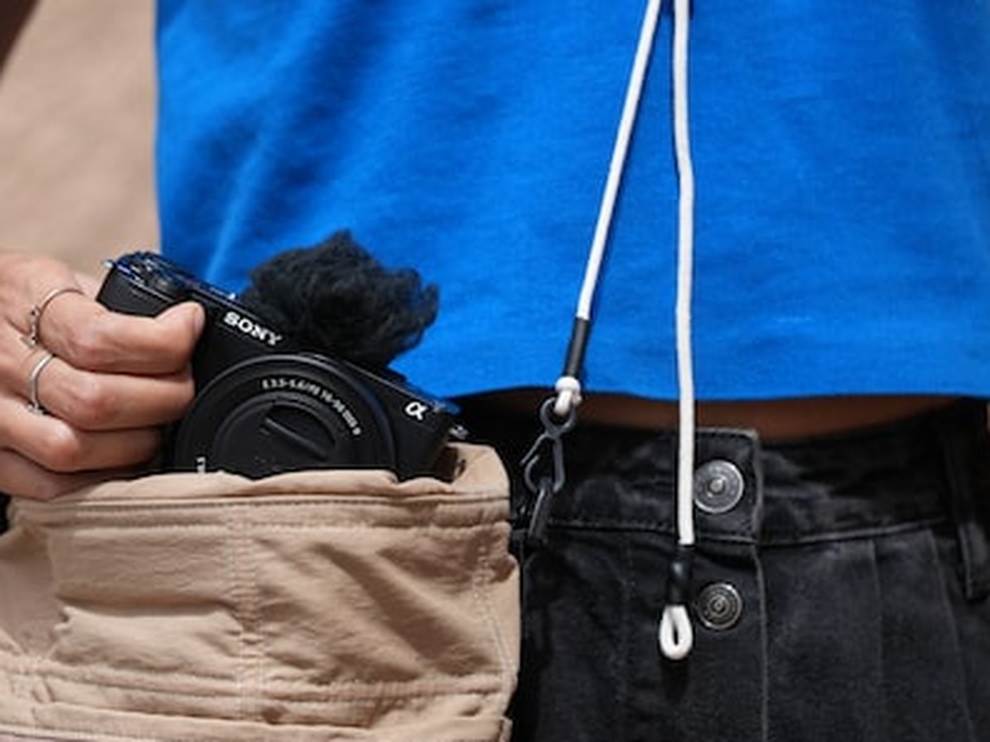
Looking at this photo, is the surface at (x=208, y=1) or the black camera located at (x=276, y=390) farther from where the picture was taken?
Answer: surface at (x=208, y=1)
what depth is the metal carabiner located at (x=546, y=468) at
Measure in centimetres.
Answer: 84.5
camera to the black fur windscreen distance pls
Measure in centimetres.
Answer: 80.6
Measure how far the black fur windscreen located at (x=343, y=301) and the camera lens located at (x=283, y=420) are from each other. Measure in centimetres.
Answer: 4.1
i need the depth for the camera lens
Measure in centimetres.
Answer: 81.5
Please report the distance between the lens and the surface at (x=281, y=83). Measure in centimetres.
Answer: 89.8
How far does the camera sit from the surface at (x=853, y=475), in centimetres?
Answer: 84.6
